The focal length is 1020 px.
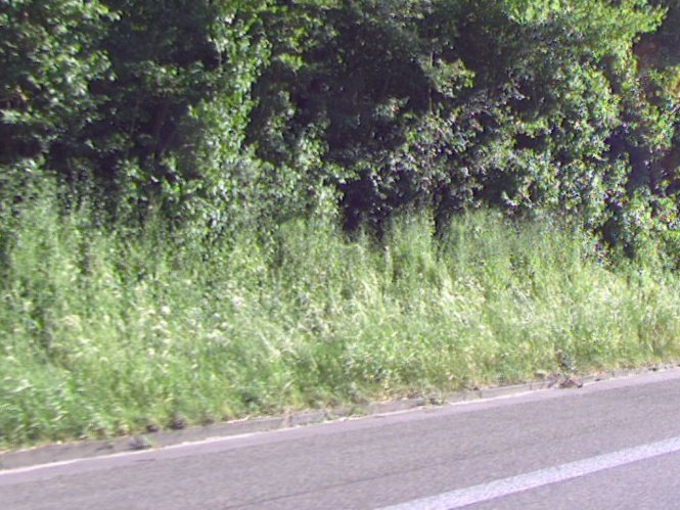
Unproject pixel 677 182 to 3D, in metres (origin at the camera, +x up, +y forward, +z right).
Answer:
(1.66, 24.62, 7.98)

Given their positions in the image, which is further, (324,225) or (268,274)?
(324,225)

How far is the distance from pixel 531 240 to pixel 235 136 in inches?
252

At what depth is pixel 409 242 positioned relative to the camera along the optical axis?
1642 cm

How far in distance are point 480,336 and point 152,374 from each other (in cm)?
469

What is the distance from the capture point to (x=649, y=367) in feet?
47.9

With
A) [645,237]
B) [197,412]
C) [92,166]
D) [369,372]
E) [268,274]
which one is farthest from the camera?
[645,237]

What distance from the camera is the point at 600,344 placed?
1412cm

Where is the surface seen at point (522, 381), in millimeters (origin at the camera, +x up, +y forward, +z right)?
(-1480, 12457, 2191)

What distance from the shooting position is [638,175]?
22957mm

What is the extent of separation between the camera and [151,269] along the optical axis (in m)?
12.5

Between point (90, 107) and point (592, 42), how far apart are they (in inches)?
406

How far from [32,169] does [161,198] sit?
6.09 feet

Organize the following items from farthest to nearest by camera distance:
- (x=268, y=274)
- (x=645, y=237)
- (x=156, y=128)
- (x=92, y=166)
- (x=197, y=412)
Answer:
(x=645, y=237) → (x=92, y=166) → (x=156, y=128) → (x=268, y=274) → (x=197, y=412)

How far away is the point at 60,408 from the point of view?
27.2 feet

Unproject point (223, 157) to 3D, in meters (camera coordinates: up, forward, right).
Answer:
(1.35, 14.56, -1.69)

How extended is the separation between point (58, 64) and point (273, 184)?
12.4 feet

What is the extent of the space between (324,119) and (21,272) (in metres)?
7.56

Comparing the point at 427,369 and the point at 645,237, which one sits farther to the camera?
the point at 645,237

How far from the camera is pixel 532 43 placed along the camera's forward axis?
61.6 ft

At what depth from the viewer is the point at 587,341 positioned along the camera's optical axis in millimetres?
14224

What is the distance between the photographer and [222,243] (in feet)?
44.8

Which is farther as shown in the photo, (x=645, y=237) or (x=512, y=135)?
(x=645, y=237)
